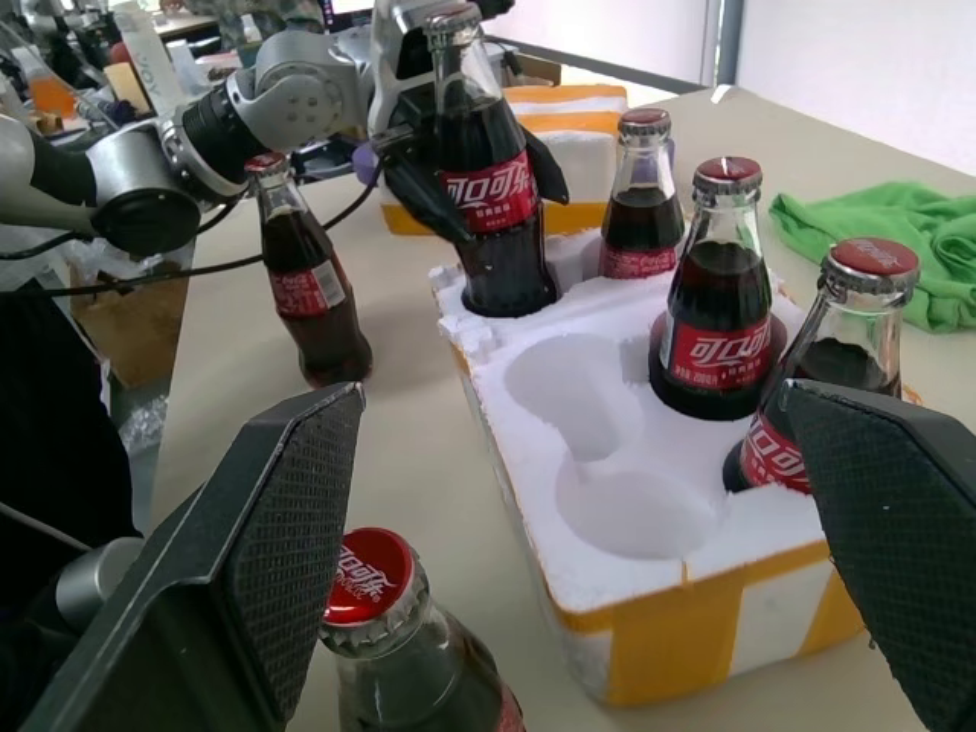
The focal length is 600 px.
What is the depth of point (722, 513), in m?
0.23
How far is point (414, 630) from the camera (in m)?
0.14
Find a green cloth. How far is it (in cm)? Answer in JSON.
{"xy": [931, 221], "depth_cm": 49.4}
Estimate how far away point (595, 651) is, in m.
0.22
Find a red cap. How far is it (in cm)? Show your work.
Pixel: (374, 575)
Edges: (361, 622), (385, 529)
Apparent span = sqrt((385 - 361)^2 + (622 - 529)^2) = 96 px
Real span ≈ 2.2 cm
Distance = focal length * real span / apparent span = 600 * 2.2 / 96 = 13.8 cm
